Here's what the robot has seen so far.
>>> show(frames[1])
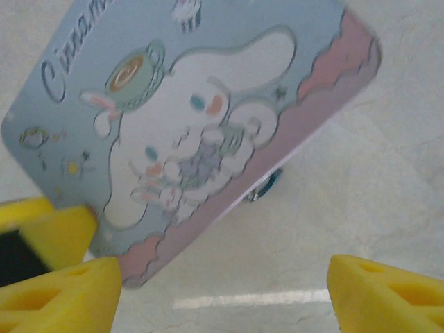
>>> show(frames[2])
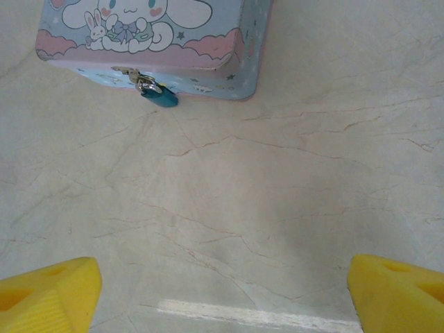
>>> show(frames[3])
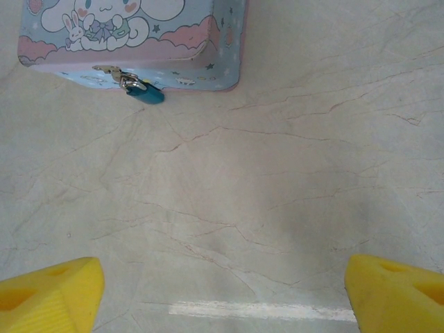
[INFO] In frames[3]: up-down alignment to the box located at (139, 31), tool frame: 0.074 m up
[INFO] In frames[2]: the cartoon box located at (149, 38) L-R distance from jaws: 0.050 m to the left
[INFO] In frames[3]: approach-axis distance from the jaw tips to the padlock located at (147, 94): 0.176 m
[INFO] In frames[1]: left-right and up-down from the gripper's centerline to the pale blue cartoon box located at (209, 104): 0.006 m to the left; 0.045 m up
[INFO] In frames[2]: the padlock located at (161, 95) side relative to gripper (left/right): left
